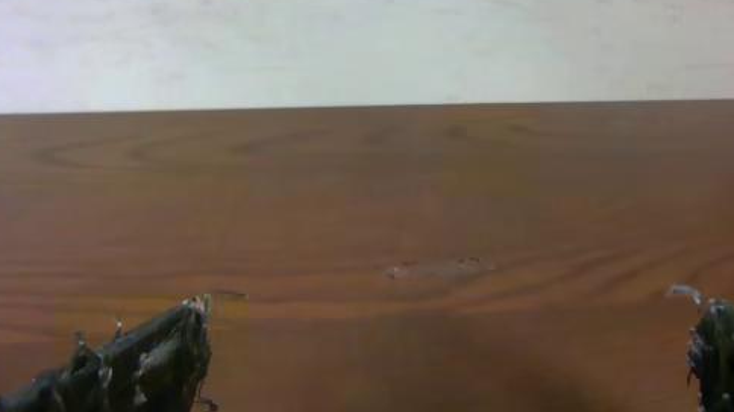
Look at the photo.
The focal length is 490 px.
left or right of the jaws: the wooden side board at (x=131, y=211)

I'm going with left.

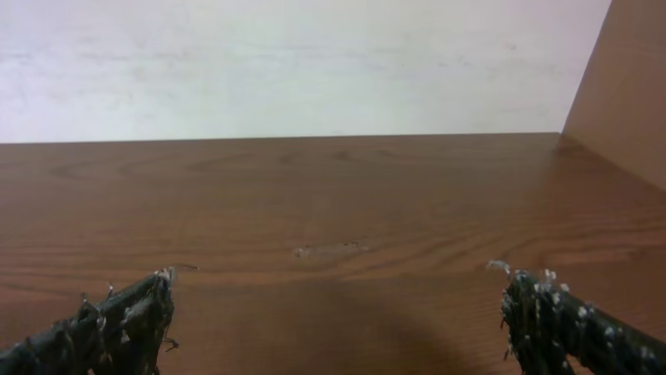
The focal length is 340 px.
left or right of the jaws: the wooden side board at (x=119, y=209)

I'm going with left.

